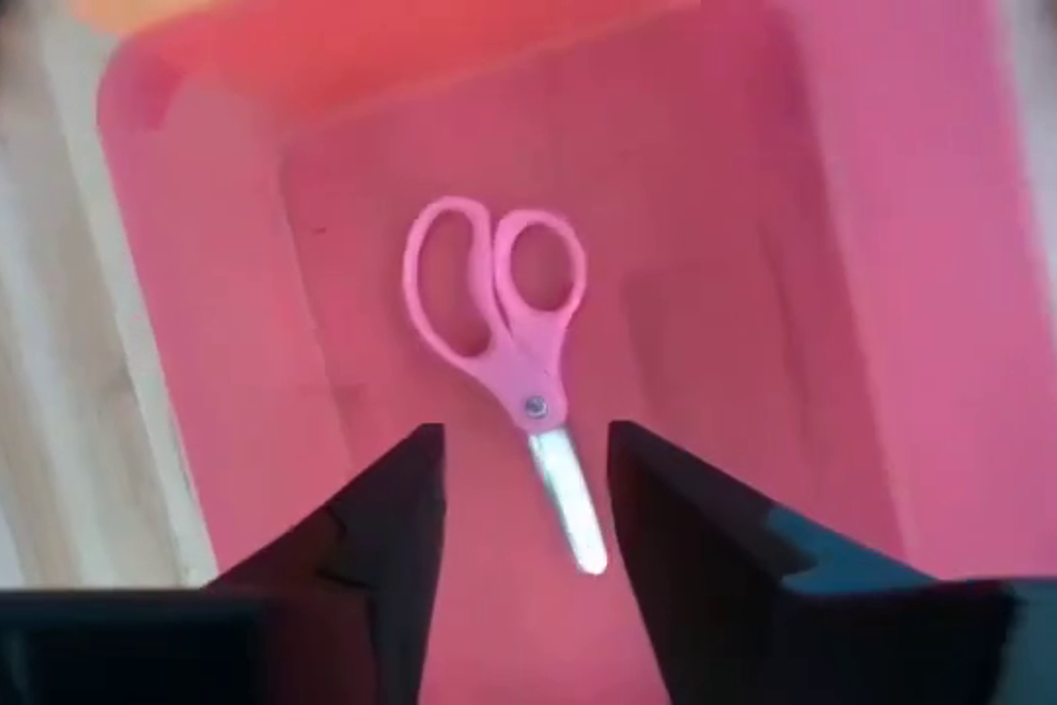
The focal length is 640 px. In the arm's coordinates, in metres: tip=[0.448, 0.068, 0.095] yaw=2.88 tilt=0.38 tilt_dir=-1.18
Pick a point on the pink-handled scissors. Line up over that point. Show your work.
Pink-handled scissors: pixel (513, 369)
Going straight down, the gripper lands at: (583, 390)
Error right in the image: about -0.020 m
Error up in the image: about 0.007 m
Image right, in the arm's axes = (cos(yaw), sin(yaw)) = (cos(2.88), sin(2.88)) = (-0.966, 0.259)
Image up, in the arm's axes = (-sin(yaw), cos(yaw)) = (-0.259, -0.966)
Move = error right * image right + error up * image up = -0.020 * (-0.966, 0.259) + 0.007 * (-0.259, -0.966) = (0.018, -0.012) m
New position = tip + move = (0.448, 0.068) + (0.018, -0.012) = (0.466, 0.056) m
Length of the move = sqrt(0.018^2 + (-0.012)^2) = 0.022 m
Lined up before moving (within 0.02 m)? 0.022 >= 0.02, so no
